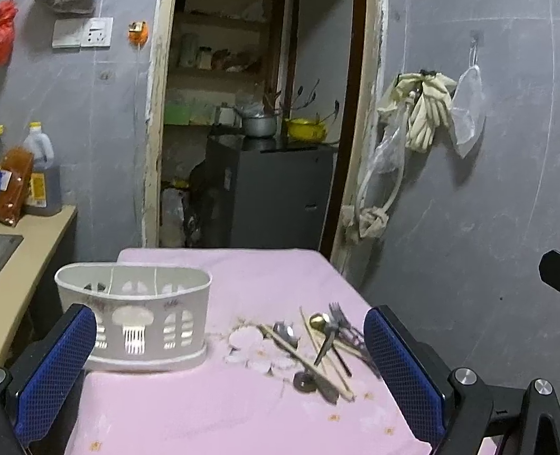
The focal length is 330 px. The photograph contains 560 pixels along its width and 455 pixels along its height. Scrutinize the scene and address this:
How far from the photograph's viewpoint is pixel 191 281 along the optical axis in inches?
15.91

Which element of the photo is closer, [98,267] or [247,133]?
[98,267]

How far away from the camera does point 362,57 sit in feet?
3.421

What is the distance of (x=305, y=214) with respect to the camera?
1595 mm

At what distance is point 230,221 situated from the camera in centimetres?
146.4

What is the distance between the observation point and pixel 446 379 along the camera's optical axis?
0.239ft

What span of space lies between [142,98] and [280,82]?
149.7 centimetres

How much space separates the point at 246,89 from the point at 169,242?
3.943 ft

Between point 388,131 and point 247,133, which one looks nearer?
point 388,131

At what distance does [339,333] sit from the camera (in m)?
0.522

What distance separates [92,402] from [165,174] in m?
1.948

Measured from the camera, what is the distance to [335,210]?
4.185 feet

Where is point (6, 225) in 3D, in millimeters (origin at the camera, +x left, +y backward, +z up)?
(687, -612, -2)

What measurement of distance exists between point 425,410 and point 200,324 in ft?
1.166

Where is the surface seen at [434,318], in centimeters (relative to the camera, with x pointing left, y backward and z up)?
(-51.5, -96.1, -29.7)

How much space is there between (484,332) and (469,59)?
0.784m

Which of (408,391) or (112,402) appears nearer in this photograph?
(408,391)

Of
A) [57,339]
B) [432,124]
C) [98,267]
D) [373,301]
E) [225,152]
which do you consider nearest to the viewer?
[57,339]

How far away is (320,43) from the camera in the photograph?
1.630 meters

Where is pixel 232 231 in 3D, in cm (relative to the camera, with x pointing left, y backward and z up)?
(21.0, -144.5, -1.7)

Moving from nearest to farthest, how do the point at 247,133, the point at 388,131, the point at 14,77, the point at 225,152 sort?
the point at 14,77
the point at 388,131
the point at 225,152
the point at 247,133

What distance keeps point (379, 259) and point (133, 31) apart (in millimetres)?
1144

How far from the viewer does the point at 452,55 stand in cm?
82.2
